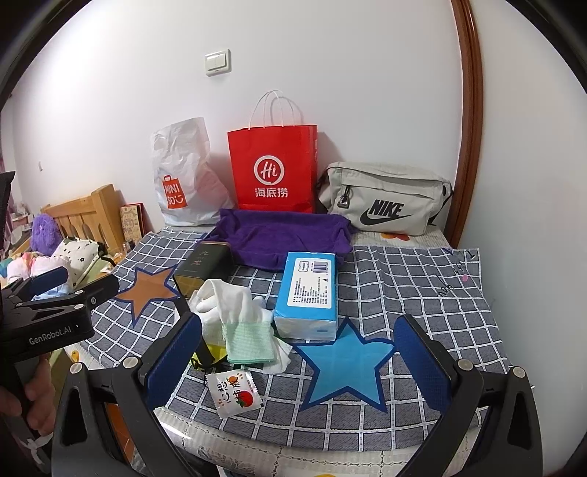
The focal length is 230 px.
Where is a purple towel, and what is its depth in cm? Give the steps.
Position in the image: (283, 235)
Edges: (204, 238), (351, 245)
Size in the image = √((351 - 204)² + (245 - 238)²) = 147 px
Physical size ≈ 34.9 cm
Depth = focal length × physical size / size in the image = 230 × 34.9 / 147 = 54.6 cm
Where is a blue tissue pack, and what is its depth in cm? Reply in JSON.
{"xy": [308, 297], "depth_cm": 32.8}
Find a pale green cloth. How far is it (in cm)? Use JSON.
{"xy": [248, 341], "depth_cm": 27.8}
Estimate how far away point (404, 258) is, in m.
0.49
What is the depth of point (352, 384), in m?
0.26
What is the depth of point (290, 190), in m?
0.60
